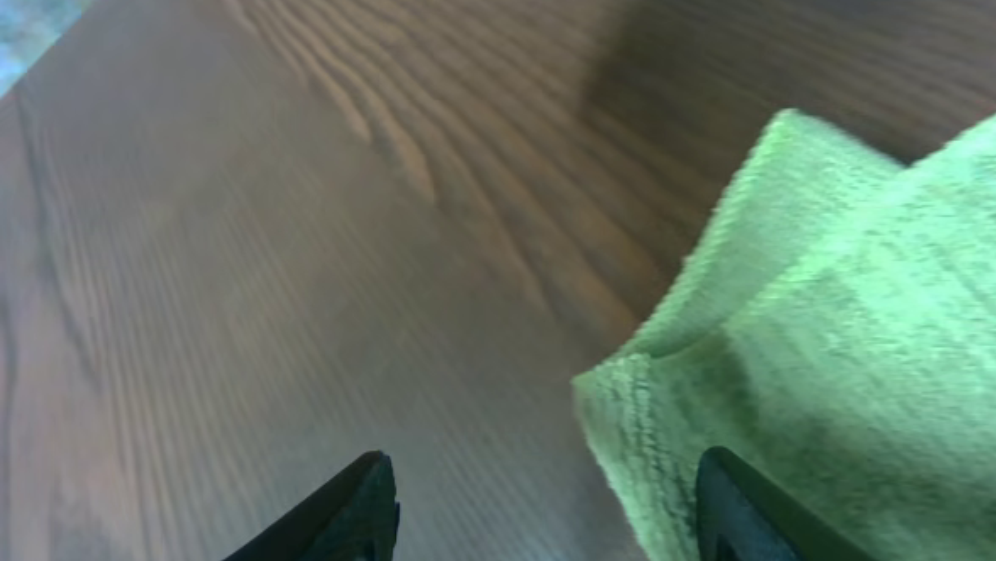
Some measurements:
* **fingertip approach distance the green cloth at (856, 348) (cm):** 1.8
* **the green cloth at (856, 348) L-R distance from jaws (cm; positive means right):** 6.0
* **gripper line to the green cloth at (856, 348), vertical (wrist cam) (cm; use signs: + is down):** -1.9
